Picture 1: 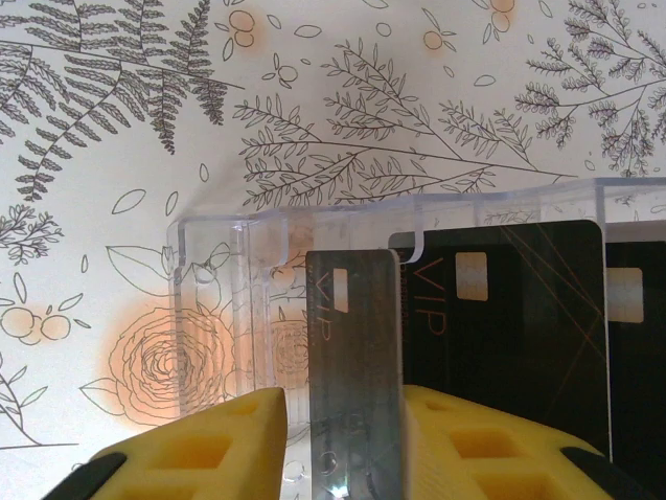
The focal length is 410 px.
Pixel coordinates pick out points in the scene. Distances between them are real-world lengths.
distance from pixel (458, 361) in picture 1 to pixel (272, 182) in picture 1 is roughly 0.09 meters
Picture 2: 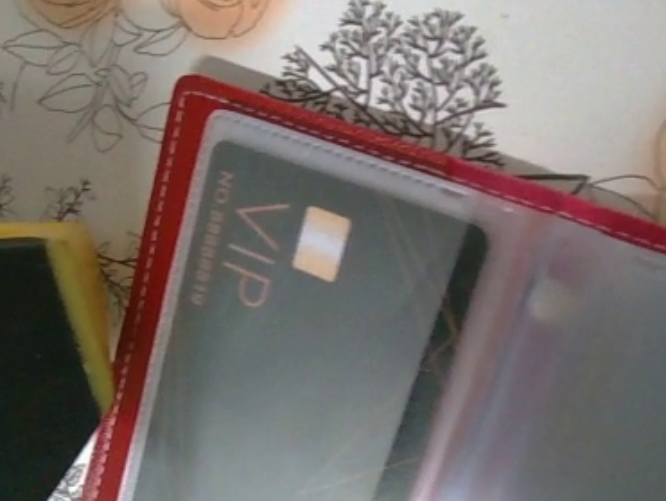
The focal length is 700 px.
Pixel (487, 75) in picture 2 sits 0.11 meters from the camera.
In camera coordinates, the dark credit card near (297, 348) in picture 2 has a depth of 0.12 meters.
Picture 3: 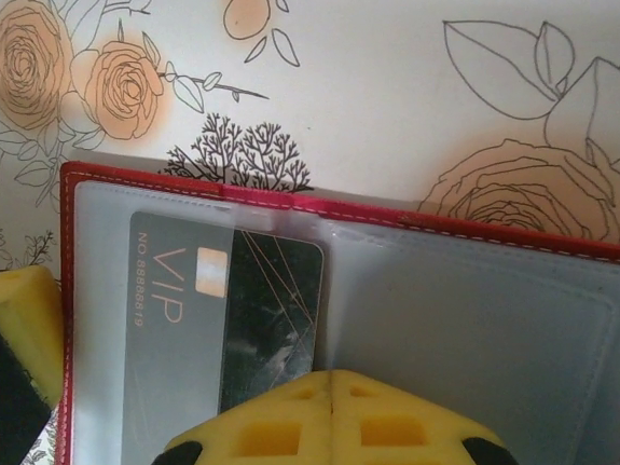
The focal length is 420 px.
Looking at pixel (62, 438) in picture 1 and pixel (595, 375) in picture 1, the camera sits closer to pixel (595, 375) in picture 1.
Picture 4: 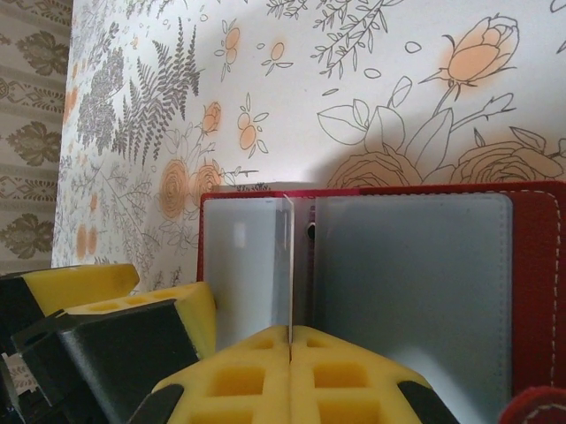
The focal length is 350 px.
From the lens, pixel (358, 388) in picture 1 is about 0.10 meters away.
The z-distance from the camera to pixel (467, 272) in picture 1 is 0.09 meters.
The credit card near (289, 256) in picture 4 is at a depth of 0.12 meters.
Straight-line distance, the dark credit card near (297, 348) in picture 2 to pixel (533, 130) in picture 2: 0.05 meters.
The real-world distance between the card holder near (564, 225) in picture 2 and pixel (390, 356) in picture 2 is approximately 0.03 meters.
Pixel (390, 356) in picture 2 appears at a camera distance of 0.11 meters.
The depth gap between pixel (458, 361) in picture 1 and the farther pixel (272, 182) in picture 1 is 0.06 meters.
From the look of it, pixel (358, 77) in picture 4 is 0.13 meters from the camera.
